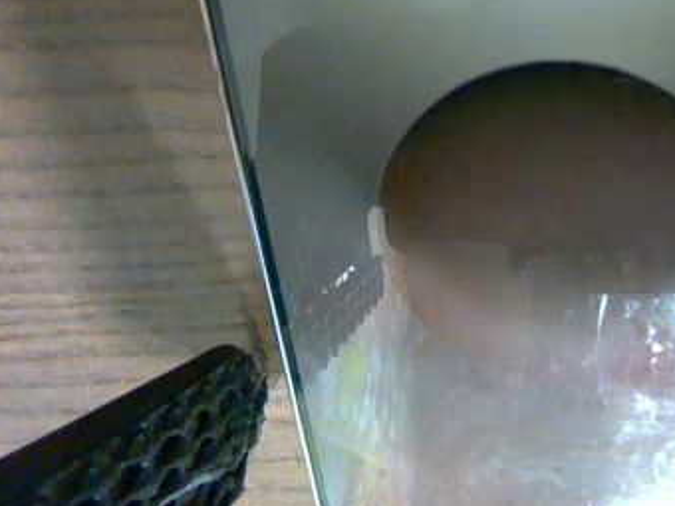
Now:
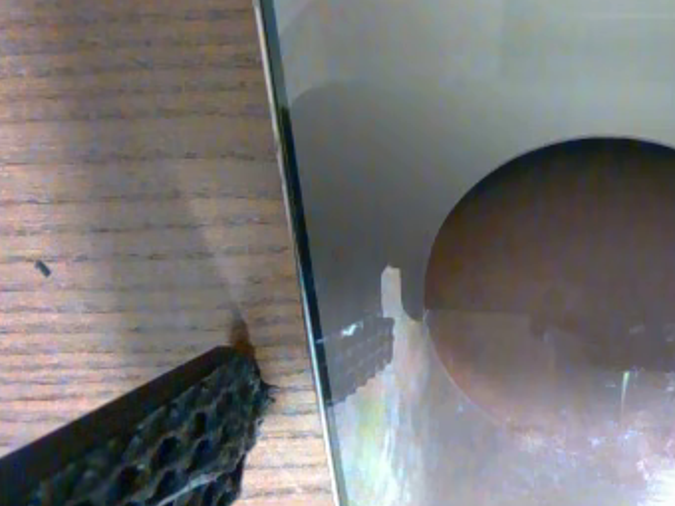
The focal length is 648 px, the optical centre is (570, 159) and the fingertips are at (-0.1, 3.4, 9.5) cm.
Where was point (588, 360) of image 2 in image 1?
[545, 289]
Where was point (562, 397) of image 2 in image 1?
[520, 326]
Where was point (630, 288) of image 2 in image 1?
[588, 216]
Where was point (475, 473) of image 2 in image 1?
[446, 403]
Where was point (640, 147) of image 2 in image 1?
[593, 72]
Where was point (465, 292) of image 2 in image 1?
[420, 222]
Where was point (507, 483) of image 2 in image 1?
[476, 412]
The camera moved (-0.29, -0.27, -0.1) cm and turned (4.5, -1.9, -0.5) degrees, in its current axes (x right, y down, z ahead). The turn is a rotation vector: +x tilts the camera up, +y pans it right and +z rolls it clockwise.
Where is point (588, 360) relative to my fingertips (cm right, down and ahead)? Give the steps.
In image 1: (545, 289)
Lens distortion: small
Without the rotation = (545, 289) rotated by (-4.5, 1.9, 0.5) degrees = (565, 343)
Disparity in x = 565 − 588 = -23 px
Pixels from centre = 565 − 570 = -5 px
Depth = (focal length × move right − pixels from centre × move ahead) / disparity = (648 × (-0.29) − (-5) × (-0.1)) / (-23) = (-187.92 − 0.5) / (-23) = -188.42 / (-23) = 8.2 cm
Right of the camera = (x − centre x) × depth / focal length = (588 − 570) × 8.2 / 648 = 0.2 cm
Down from the camera = (y − centre y) × depth / focal length = (360 − 159) × 8.2 / 648 = 2.5 cm
From the fingertips = (right, down, depth) − fingertips = (0.2, 2.5, 8.2) − (-0.1, 3.4, 9.5) = (0.3, -0.9, -1.3) cm
If I closed now, would that point be between the fingertips? maybe
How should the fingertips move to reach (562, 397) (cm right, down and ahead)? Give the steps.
In image 1: (520, 326)
Lens distortion: small
Without the rotation = (520, 326) rotated by (-4.5, 1.9, 0.5) degrees = (539, 381)
Disparity in x = 539 − 562 = -23 px
Pixels from centre = 539 − 570 = -31 px
Depth = (focal length × move right − pixels from centre × move ahead) / disparity = (648 × (-0.29) − (-31) × (-0.1)) / (-23) = (-187.92 − 3.1) / (-23) = -191.02 / (-23) = 8.3 cm
Right of the camera = (x − centre x) × depth / focal length = (562 − 570) × 8.3 / 648 = -0.1 cm
Down from the camera = (y − centre y) × depth / focal length = (397 − 159) × 8.3 / 648 = 3.0 cm
From the fingertips = (right, down, depth) − fingertips = (-0.1, 3.0, 8.3) − (-0.1, 3.4, 9.5) = (0.0, -0.4, -1.2) cm
If I closed now, would that point be between the fingertips? yes
